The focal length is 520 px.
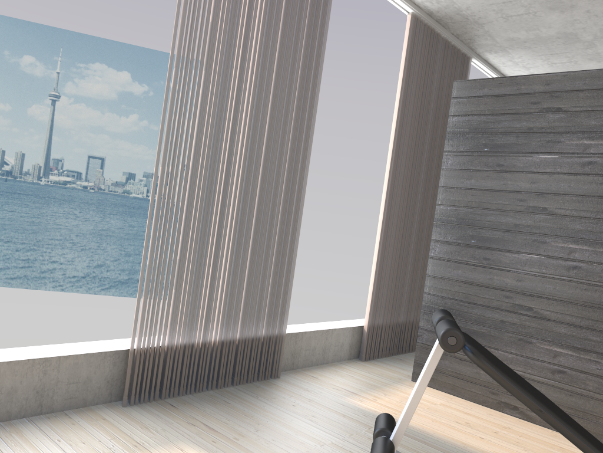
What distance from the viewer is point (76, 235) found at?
2998 cm

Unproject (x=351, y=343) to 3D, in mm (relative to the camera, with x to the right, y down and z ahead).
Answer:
(391, 907, 4053)

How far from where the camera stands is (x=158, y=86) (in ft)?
101

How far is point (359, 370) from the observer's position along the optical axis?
3.79 metres

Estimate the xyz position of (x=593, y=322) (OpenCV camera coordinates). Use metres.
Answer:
(1.67, 0.55, 2.98)

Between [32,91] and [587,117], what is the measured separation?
31.4 meters

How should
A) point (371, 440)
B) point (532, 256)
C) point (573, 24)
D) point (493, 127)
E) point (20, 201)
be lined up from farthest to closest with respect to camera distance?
point (20, 201) → point (573, 24) → point (493, 127) → point (532, 256) → point (371, 440)

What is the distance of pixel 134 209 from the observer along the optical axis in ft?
101

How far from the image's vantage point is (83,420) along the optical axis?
233cm

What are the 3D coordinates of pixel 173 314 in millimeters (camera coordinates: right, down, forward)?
(-661, 455, 2697)

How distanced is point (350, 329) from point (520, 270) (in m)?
1.35

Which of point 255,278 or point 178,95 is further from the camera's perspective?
point 255,278

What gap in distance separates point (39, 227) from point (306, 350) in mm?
29651

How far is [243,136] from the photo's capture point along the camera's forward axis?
9.56ft

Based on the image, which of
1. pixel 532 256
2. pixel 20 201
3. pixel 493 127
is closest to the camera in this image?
pixel 532 256

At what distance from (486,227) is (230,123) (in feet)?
5.90

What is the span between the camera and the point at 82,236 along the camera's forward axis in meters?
30.1

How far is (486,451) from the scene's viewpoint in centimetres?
262

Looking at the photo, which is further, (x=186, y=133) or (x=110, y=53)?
(x=110, y=53)

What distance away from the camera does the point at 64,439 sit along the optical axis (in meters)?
2.14

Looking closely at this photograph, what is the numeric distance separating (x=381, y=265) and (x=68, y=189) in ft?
96.0

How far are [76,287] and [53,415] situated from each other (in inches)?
1194

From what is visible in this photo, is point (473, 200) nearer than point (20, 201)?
Yes
